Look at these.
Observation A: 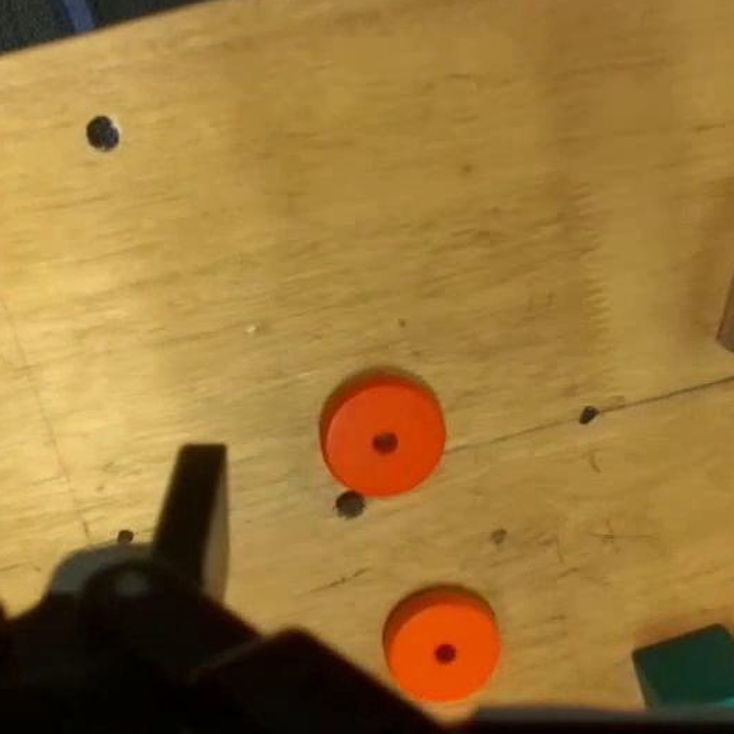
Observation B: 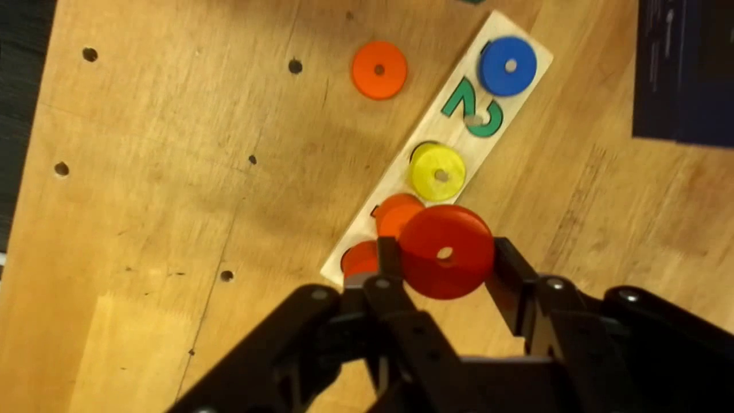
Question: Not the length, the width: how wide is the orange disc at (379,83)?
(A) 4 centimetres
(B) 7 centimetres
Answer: (A) 4 centimetres

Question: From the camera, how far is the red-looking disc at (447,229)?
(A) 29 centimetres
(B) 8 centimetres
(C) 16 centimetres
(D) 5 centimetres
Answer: (C) 16 centimetres

